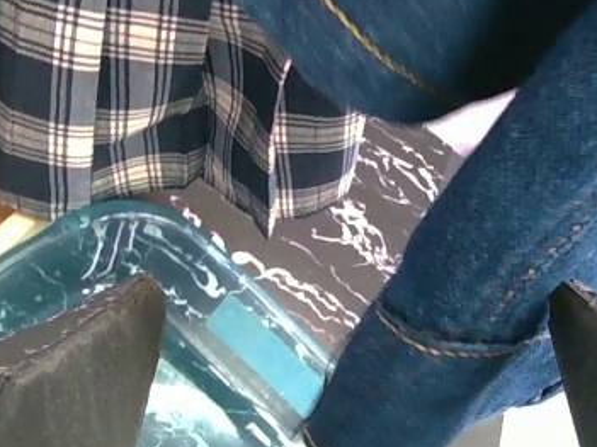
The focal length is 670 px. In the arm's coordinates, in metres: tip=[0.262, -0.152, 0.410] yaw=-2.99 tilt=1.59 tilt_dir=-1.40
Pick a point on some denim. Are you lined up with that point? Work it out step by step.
Denim: pixel (579, 196)
Going straight down, the gripper lands at: (359, 301)
Gap right in the image ≈ 0.010 m
Gap up in the image ≈ -0.008 m (as if seen from straight overhead; perspective puts the point's pixel above the landing spot)
Image right, in the arm's axes = (cos(yaw), sin(yaw)) = (cos(-2.99), sin(-2.99)) = (-0.989, -0.151)
Image up, in the arm's axes = (-sin(yaw), cos(yaw)) = (0.151, -0.989)
Move = gap right · image right + gap up · image up = 0.010 · (-0.989, -0.151) + (-0.008) · (0.151, -0.989) = (-0.011, 0.006) m
Goal = tip + move = (0.262, -0.152) + (-0.011, 0.006) = (0.251, -0.146) m
Distance to move = √((-0.011)² + 0.006²) = 0.013 m
Lined up (within 0.02 m)? 0.013 < 0.02, so yes
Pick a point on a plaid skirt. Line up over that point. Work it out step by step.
Plaid skirt: pixel (34, 46)
Going straight down, the gripper lands at: (359, 301)
Gap right in the image ≈ -0.115 m
Gap up in the image ≈ 0.239 m
Image right, in the arm's axes = (cos(yaw), sin(yaw)) = (cos(-2.99), sin(-2.99)) = (-0.989, -0.151)
Image up, in the arm's axes = (-sin(yaw), cos(yaw)) = (0.151, -0.989)
Move = gap right · image right + gap up · image up = -0.115 · (-0.989, -0.151) + 0.239 · (0.151, -0.989) = (0.150, -0.219) m
Goal = tip + move = (0.262, -0.152) + (0.150, -0.219) = (0.412, -0.371) m
Distance to move = √(0.150² + (-0.219)²) = 0.265 m
Already lined up (within 0.02 m)? 0.265 ≥ 0.02, so no
